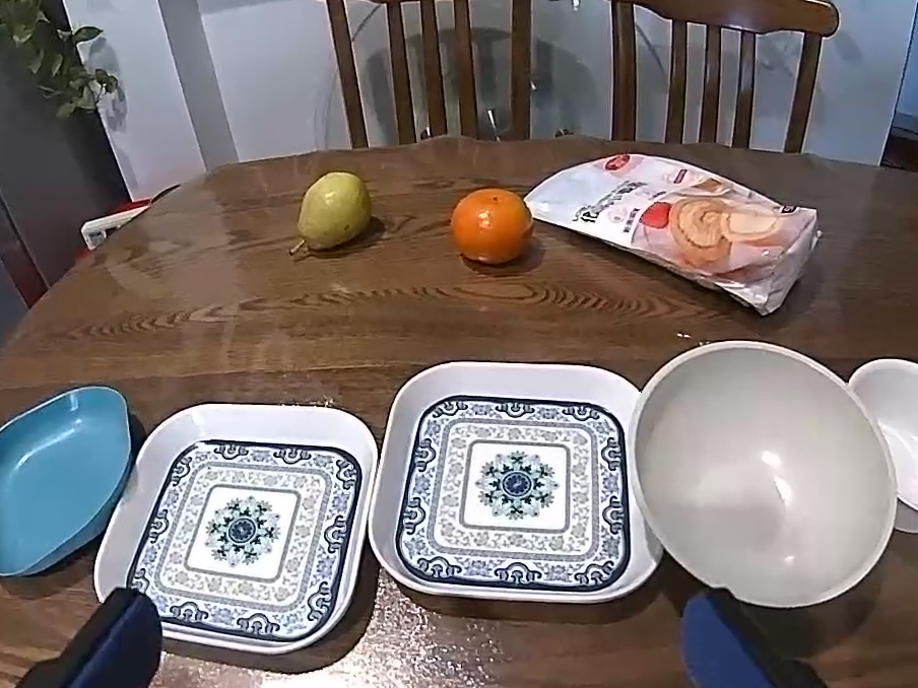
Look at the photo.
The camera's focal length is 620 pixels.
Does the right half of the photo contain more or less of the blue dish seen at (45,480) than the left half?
less
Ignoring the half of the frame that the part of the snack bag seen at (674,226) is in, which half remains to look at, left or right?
left
